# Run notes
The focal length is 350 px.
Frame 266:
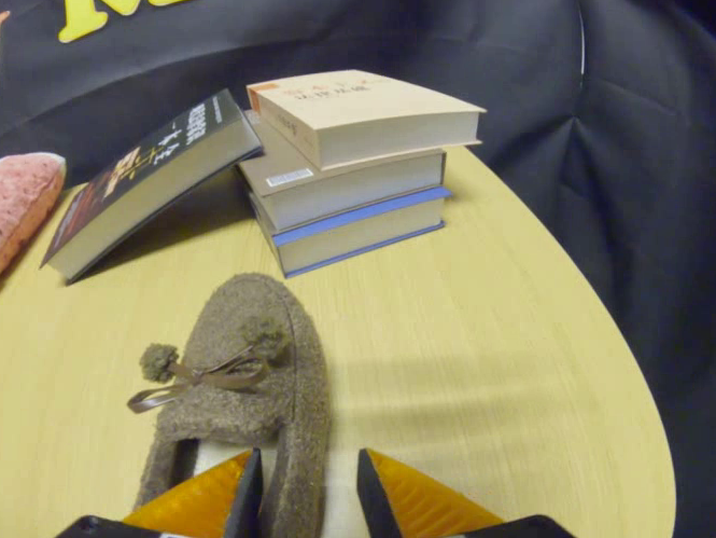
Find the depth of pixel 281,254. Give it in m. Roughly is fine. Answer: 0.27
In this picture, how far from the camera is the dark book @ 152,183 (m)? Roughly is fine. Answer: 0.26
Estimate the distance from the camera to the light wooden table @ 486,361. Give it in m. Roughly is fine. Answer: 0.20
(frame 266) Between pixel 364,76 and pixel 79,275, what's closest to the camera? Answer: pixel 79,275
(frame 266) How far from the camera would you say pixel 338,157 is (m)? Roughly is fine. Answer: 0.25
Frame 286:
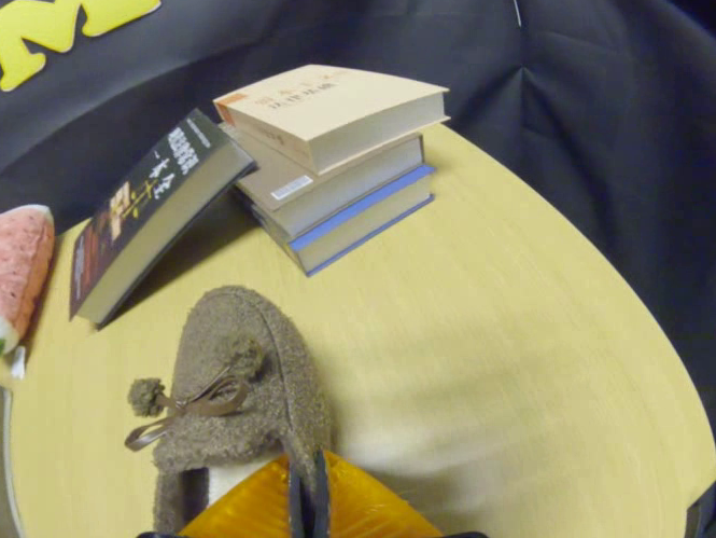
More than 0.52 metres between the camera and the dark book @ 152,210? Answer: Nope
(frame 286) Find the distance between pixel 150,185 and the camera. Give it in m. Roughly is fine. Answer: 0.31
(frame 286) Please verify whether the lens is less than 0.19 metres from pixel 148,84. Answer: Nope
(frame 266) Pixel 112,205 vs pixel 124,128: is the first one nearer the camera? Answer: Yep
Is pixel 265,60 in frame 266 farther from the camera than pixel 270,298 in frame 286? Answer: Yep
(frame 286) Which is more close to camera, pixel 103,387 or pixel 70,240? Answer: pixel 103,387
